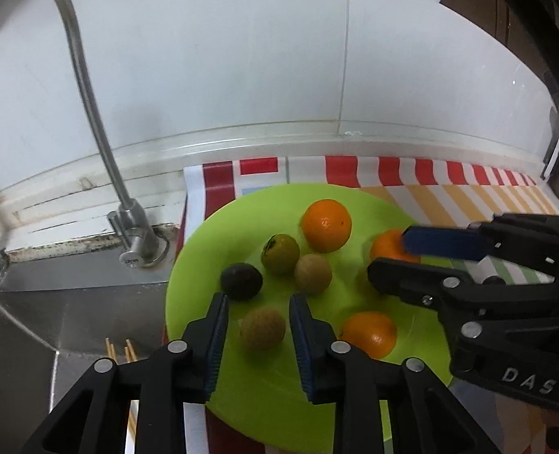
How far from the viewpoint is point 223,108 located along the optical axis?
23.3cm

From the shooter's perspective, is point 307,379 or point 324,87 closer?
point 307,379

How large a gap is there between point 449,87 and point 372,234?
25.6 cm

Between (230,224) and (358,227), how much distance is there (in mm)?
110

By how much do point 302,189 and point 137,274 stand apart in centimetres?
17.5

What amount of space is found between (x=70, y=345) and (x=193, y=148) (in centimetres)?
23.2

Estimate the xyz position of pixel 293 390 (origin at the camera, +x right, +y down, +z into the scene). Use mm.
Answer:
(10, 92, 121)

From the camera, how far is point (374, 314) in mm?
134

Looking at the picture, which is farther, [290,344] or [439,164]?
[439,164]

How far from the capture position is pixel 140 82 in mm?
188

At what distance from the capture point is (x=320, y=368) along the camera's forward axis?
0.069 m

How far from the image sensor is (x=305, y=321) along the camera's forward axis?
0.091 metres

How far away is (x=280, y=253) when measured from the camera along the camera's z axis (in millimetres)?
170

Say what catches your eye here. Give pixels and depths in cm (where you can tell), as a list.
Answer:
- brown fruit (313, 274): 16.1 cm
- small green fruit (280, 253): 17.0 cm
- curved tap (86, 94): 10.7 cm
- white tiled wall (262, 61): 20.5 cm
- steel sink (41, 327)
- lime-green plate (302, 405)

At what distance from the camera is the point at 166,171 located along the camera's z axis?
0.248 m

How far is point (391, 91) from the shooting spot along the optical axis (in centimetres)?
24.8

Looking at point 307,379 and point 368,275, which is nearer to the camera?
point 307,379

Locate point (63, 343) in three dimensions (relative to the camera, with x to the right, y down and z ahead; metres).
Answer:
(-0.193, 0.104, 0.144)
